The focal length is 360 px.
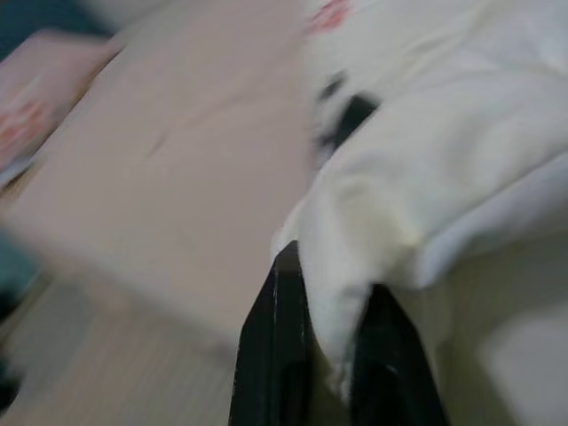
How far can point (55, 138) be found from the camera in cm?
91.9

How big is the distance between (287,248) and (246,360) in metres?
0.023

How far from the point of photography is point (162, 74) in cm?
84.5

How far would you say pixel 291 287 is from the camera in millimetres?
71

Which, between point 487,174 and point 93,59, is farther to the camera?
point 93,59

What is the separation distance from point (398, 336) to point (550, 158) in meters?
0.047

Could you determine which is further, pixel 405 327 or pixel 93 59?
pixel 93 59

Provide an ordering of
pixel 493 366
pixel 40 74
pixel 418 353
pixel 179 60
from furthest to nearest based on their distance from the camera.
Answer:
pixel 40 74 > pixel 179 60 > pixel 493 366 > pixel 418 353

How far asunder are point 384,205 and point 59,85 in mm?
1292

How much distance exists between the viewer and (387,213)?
7.4cm

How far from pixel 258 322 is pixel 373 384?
0.92 inches

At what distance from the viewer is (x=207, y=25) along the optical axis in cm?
87.8

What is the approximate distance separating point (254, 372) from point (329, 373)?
0.050 feet

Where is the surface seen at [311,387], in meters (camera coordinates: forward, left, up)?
(0.066, -0.005, -0.033)

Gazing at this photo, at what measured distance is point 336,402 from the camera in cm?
6.9

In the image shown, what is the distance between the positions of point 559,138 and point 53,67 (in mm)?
1390

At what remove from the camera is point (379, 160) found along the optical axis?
0.083 metres

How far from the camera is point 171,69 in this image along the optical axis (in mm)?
838

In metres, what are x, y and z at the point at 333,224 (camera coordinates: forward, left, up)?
(0.074, -0.010, -0.003)

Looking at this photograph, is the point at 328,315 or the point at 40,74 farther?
the point at 40,74

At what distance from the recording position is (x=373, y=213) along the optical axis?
2.93 inches

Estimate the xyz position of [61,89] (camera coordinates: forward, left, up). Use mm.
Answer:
(1084, 668, 366)

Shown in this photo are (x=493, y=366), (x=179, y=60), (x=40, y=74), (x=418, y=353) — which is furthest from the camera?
(x=40, y=74)
